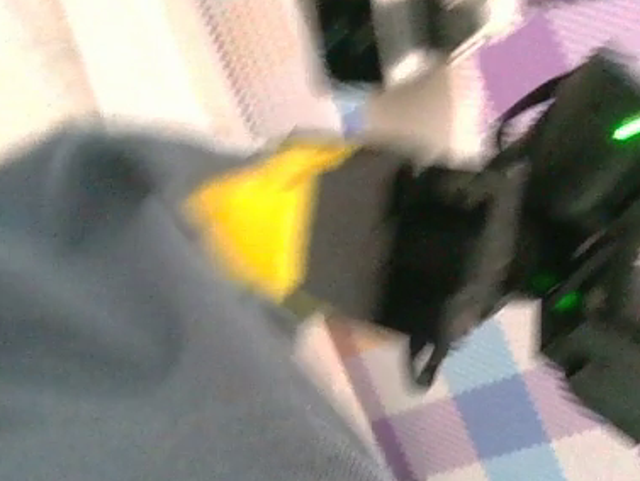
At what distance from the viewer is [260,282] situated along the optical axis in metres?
0.19

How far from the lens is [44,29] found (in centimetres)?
55.3

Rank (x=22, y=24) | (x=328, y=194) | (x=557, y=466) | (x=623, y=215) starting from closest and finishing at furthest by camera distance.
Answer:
(x=328, y=194)
(x=623, y=215)
(x=22, y=24)
(x=557, y=466)

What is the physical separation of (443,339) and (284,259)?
62 mm

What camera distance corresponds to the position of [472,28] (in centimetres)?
23.5

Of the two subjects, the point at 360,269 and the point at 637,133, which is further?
the point at 637,133

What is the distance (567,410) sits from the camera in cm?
71.0

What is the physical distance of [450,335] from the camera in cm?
21.8

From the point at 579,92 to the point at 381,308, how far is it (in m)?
0.12

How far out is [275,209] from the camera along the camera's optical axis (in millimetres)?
190

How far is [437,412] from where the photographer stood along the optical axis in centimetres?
77.6

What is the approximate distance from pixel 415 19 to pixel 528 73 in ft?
1.66

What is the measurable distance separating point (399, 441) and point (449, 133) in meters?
0.63

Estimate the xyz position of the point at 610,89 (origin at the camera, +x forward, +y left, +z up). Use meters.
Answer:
(0.247, -0.111, 0.058)

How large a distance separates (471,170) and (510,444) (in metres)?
0.60

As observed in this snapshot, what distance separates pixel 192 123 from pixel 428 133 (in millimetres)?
279

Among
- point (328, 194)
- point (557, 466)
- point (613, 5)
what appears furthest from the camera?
point (557, 466)

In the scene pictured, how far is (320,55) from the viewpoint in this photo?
0.25 m

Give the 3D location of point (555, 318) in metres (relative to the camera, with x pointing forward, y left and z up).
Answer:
(0.289, -0.106, -0.035)

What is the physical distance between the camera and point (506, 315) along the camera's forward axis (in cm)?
72.5

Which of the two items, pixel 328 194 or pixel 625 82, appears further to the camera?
pixel 625 82

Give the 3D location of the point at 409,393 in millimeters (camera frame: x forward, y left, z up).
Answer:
(788, -109, -184)

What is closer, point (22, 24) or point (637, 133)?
point (637, 133)
